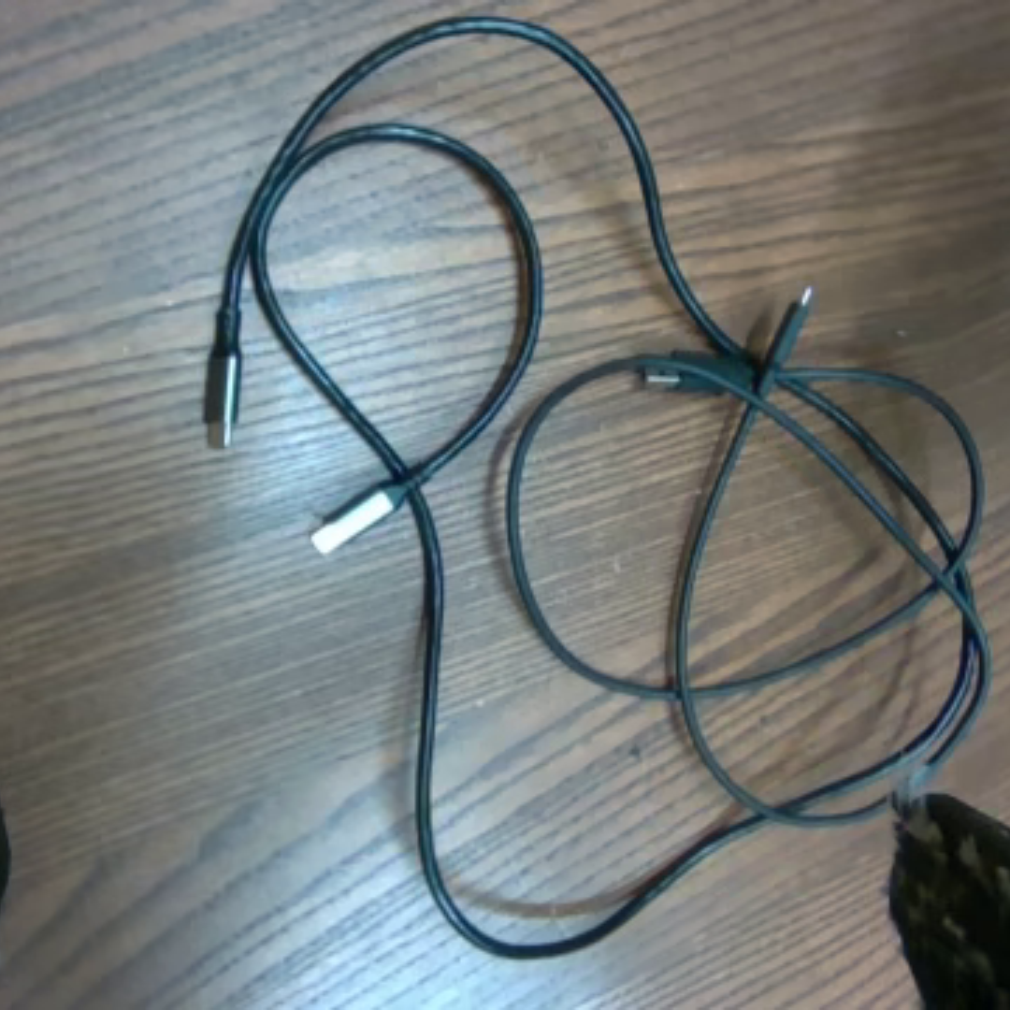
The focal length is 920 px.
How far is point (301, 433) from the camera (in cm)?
29.8
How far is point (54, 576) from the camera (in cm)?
27.9
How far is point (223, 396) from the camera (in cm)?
28.6
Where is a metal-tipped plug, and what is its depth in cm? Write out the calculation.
Position in the image: (377, 503)
Edge pixels: (313, 544), (401, 488)
Size in the image = √((401 − 313)² + (544 − 488)²) = 104 px
Actual size ≈ 3.4 cm
Depth = focal length × actual size / size in the image = 920 × 3.4 / 104 = 30.1 cm
